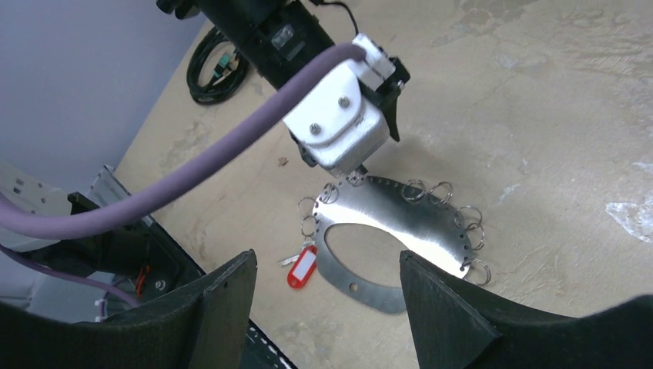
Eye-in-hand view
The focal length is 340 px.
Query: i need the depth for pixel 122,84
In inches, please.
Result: 25.4 inches
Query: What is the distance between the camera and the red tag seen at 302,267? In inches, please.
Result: 13.9 inches
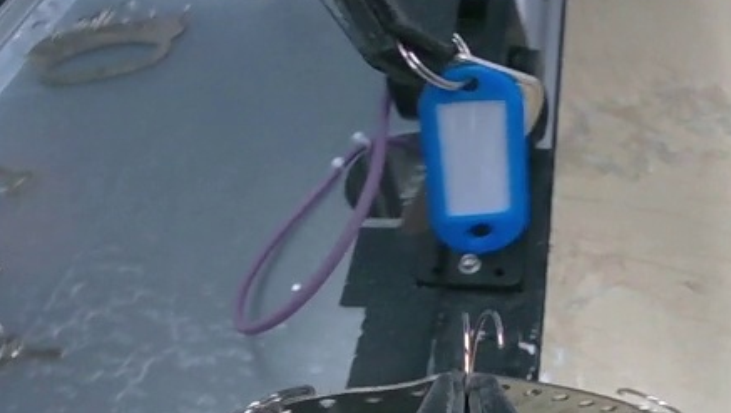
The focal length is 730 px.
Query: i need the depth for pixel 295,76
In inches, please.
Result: 25.8 inches
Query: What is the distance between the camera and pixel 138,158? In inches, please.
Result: 24.5 inches
